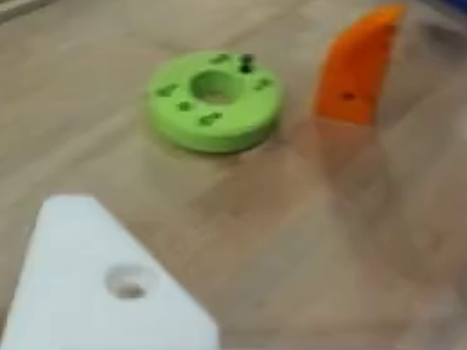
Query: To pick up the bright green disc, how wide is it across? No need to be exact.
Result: About 9 cm.
